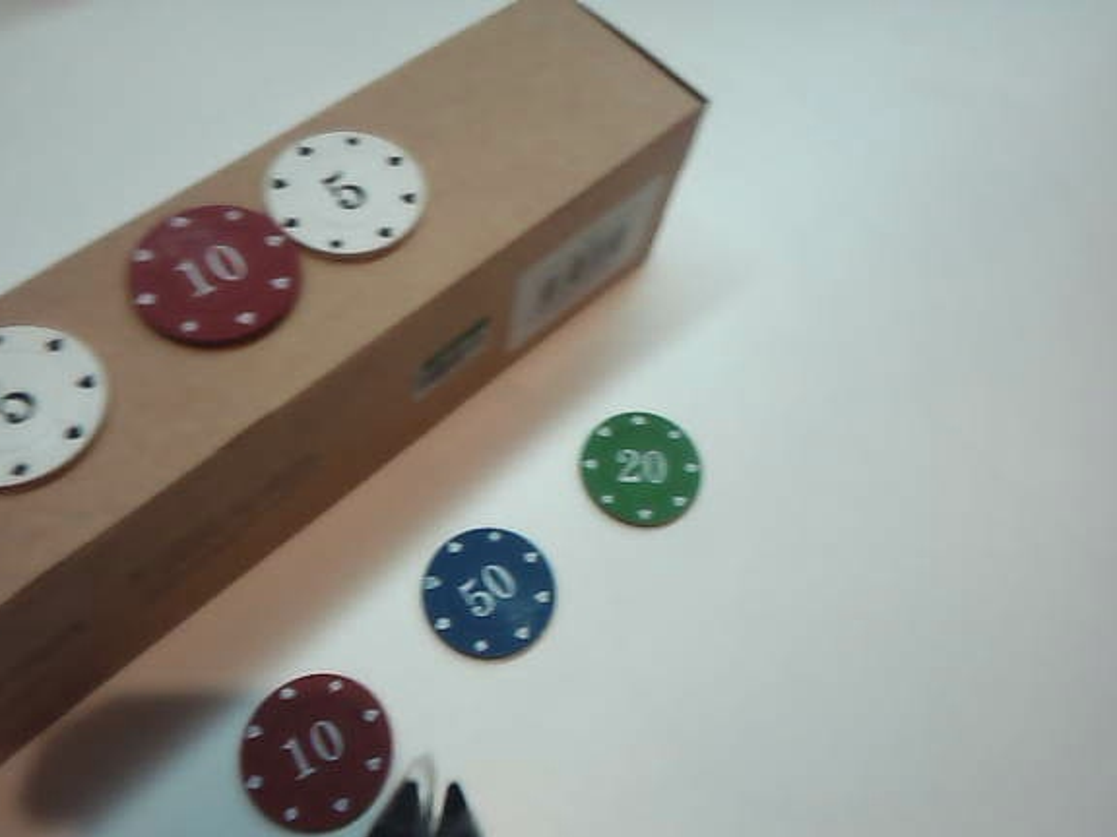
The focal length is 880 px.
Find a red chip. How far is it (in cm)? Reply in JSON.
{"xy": [317, 741], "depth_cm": 22.8}
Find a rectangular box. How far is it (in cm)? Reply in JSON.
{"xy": [545, 130], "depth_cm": 23.7}
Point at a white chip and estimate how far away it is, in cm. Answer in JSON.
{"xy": [2, 411], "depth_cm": 18.4}
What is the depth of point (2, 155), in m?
0.293
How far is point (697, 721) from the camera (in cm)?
24.3
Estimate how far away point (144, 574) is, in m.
0.203
